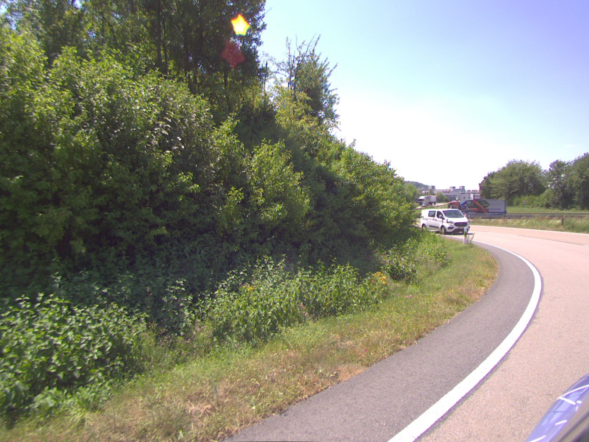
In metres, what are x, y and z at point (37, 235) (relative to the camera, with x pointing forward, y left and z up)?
(5.52, 4.01, -0.22)

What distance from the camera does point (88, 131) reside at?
17.6ft

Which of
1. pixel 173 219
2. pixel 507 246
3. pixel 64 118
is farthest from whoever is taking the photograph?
pixel 507 246

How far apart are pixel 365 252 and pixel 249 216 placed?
13.5 ft

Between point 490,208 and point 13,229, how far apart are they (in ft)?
237

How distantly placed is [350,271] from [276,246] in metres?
1.89

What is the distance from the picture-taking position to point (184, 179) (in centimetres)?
679

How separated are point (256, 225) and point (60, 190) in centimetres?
484

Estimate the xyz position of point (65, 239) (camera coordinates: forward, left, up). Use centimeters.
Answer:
(619, 400, -31)

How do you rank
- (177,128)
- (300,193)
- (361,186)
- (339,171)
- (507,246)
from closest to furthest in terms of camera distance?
(177,128) < (300,193) < (361,186) < (339,171) < (507,246)

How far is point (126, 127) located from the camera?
18.5ft

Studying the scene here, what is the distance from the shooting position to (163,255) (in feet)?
20.8

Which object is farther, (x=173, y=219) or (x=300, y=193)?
(x=300, y=193)

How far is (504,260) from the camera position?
13.1 metres

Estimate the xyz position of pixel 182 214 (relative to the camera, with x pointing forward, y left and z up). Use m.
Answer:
(6.52, 2.04, 0.11)

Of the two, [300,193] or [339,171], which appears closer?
[300,193]

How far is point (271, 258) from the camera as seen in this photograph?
7857 millimetres

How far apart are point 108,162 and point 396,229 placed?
1262 cm

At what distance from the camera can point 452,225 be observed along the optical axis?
95.5ft

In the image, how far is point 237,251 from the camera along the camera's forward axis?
305 inches

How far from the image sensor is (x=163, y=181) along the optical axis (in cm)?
622

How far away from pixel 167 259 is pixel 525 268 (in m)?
10.4
